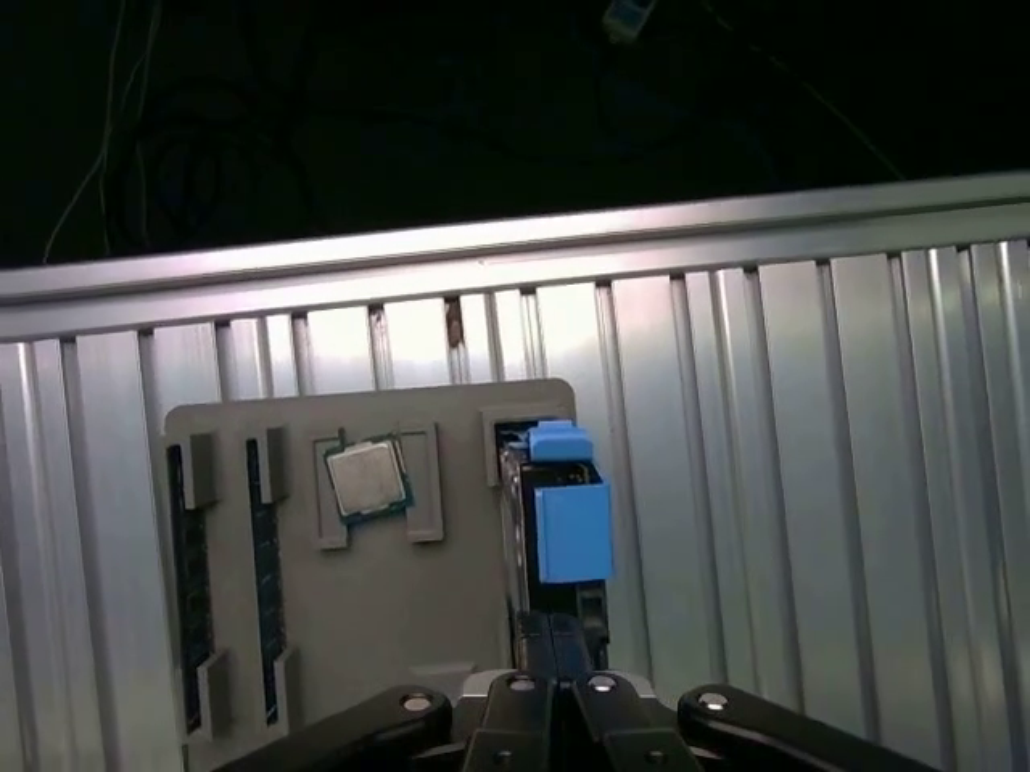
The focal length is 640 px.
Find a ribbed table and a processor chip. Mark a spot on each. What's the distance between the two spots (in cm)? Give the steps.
Ribbed table: at (773, 484), depth ≈ 33.6 cm
Processor chip: at (367, 476), depth ≈ 31.0 cm
Difference across the image ≈ 20.9 cm
Depth difference = 33.6 − 31.0 = 2.6 cm
Straight-line distance = √(difference across the image² + depth difference²) = √(20.9² + 2.6²) = 21.1 cm
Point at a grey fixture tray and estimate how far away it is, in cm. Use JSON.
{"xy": [404, 629], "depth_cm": 32.2}
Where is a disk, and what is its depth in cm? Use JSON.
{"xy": [572, 521], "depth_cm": 17.3}
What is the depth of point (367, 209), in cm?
108.4
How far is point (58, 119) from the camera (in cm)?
108.9
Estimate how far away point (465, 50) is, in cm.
109.3
